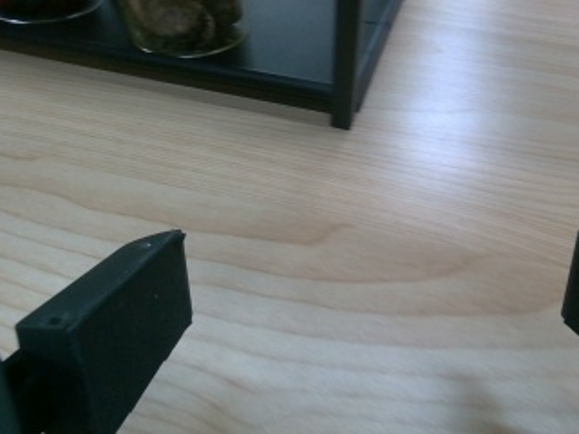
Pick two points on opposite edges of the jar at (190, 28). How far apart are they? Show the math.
Actual span ~ 6.0 cm
Edge pixels: (127, 28), (243, 28)
Span in pixels = 243 - 127 = 116 px
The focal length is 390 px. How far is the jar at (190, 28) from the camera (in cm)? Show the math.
Depth = focal length * actual span / span in pixels = 390 * 6.0 / 116 = 20.2 cm
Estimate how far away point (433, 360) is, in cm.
11.9
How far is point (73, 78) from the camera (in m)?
0.21
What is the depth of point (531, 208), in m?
0.16
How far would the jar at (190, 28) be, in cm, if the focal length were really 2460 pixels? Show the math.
Depth = focal length * actual span / span in pixels = 2460 * 6.0 / 116 = 127.2 cm
